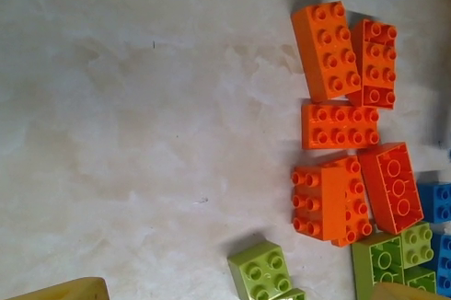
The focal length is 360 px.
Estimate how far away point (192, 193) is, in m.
0.230
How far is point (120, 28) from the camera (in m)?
0.209
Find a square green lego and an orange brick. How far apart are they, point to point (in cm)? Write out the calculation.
Square green lego: at (258, 268), depth ~ 22.4 cm
Orange brick: at (321, 31), depth ~ 24.3 cm
Offset across the image ~ 16.0 cm
Depth offset = 24.3 - 22.4 = 1.9 cm
Straight-line distance = sqrt(offset across the image**2 + depth offset**2) = sqrt(16.0**2 + 1.9**2) = 16.1 cm
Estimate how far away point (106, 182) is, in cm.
20.8
